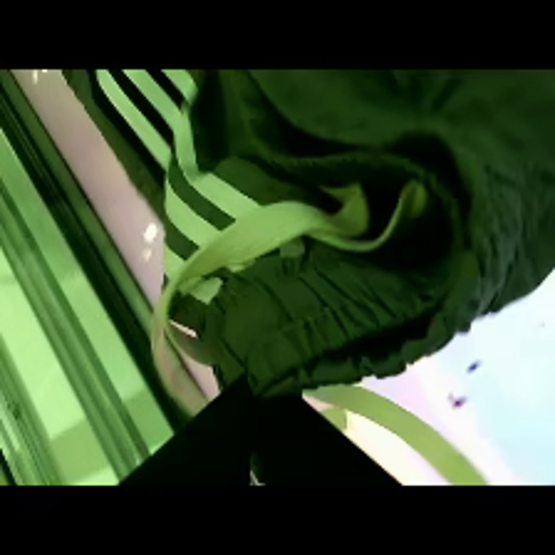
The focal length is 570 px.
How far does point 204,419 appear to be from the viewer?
0.132m

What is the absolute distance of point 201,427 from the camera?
0.124 metres
